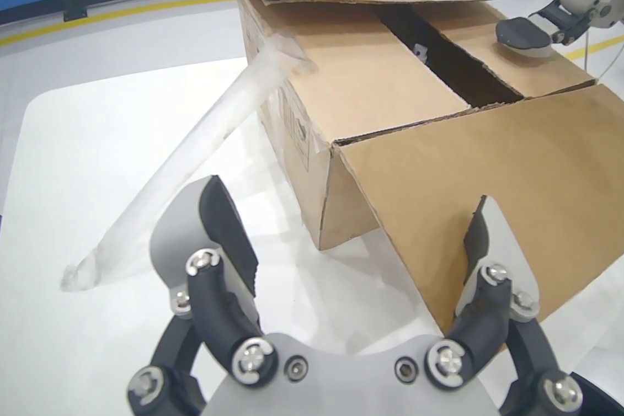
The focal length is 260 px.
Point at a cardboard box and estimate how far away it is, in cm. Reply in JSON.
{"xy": [394, 140], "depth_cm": 15.5}
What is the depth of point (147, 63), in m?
1.362
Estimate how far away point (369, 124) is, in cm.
16.3
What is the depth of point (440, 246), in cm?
12.1
